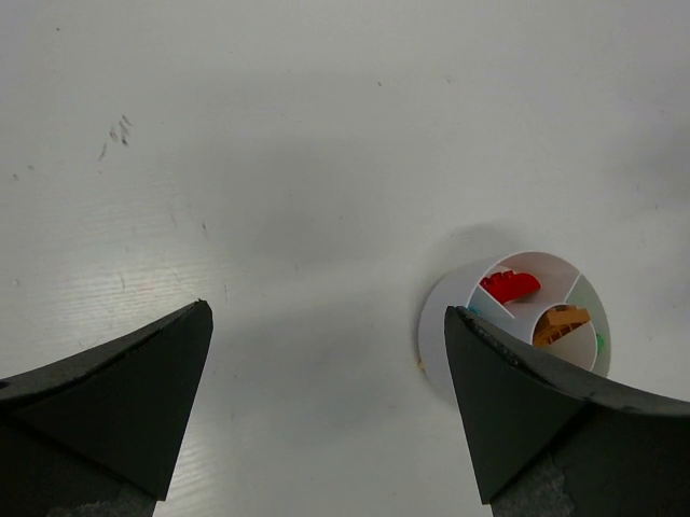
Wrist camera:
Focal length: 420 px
Prompt: Which one's nearer, the surface at column 153, row 430 or the surface at column 205, row 213?
Response: The surface at column 153, row 430.

Prompt: Say the depth of the surface at column 541, row 493.
Response: 3.1 inches.

Prompt: Say the depth of the surface at column 329, row 460.
Response: 14.5 inches.

Prompt: Which has more distance from the camera: the surface at column 194, row 225 or the surface at column 23, row 414?
Response: The surface at column 194, row 225.

Prompt: I need to know: is the surface at column 224, row 193 over 32 inches from the camera? (Y/N)
Response: N.

